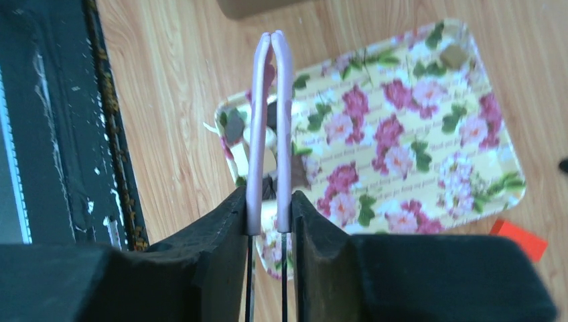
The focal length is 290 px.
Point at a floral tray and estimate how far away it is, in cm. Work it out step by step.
Location: (403, 145)
Edges: (300, 176), (498, 106)
Apparent size = √((498 − 300)² + (176 − 106)²) = 210 px
True size ≈ 22.6 cm
Depth = focal length × true size / apparent size = 290 × 22.6 / 210 = 31.2 cm
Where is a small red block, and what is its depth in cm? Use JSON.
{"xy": [533, 245], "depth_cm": 30.4}
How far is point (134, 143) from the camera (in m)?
0.346
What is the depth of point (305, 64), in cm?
33.4
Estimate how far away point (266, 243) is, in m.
0.330
